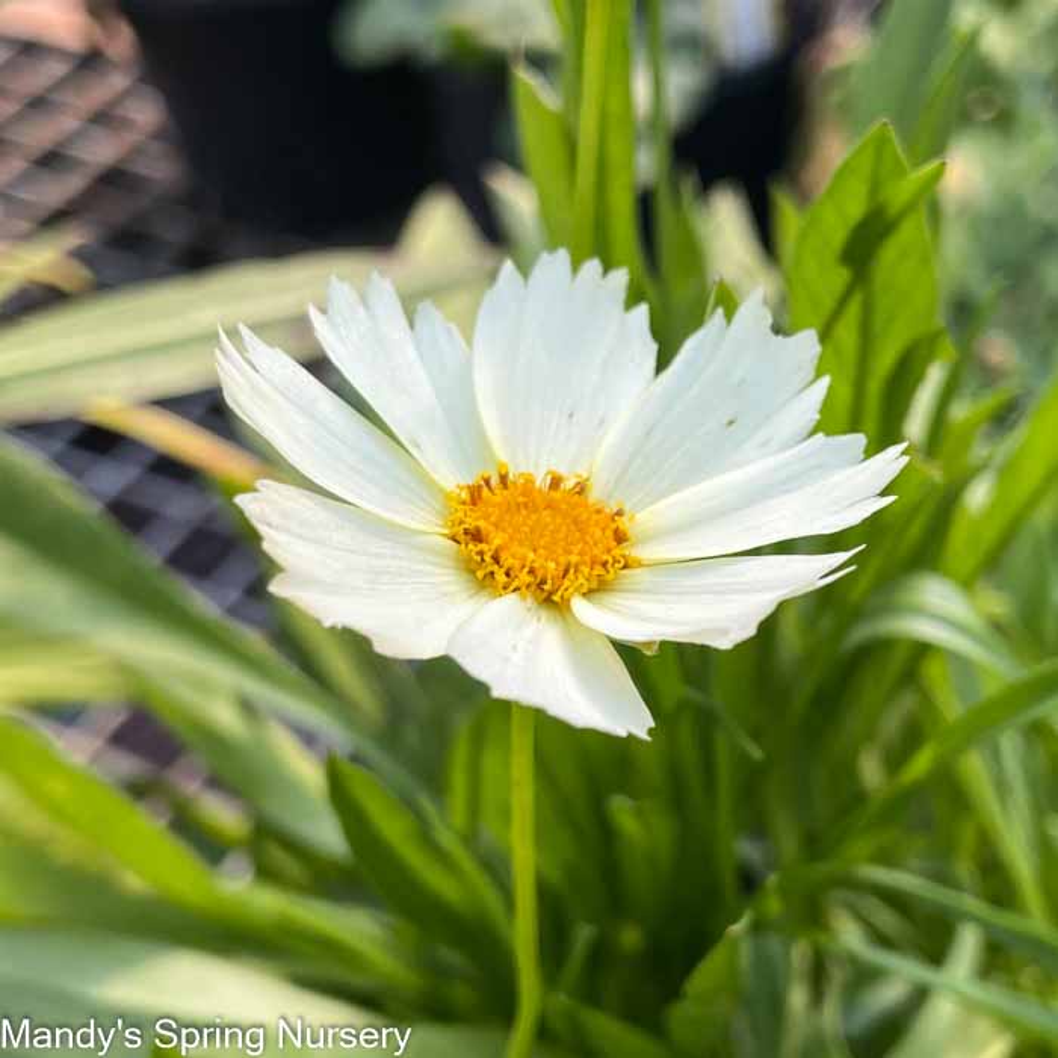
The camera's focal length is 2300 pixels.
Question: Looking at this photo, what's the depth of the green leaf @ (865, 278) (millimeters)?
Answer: 209 mm

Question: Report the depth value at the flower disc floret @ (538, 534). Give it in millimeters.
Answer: 180 mm

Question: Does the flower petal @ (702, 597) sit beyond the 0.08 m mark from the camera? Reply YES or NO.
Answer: YES

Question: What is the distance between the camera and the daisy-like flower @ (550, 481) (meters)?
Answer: 0.19 m

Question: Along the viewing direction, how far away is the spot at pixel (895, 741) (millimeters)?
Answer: 275 mm

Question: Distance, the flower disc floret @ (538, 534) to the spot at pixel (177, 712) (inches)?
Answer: 4 in

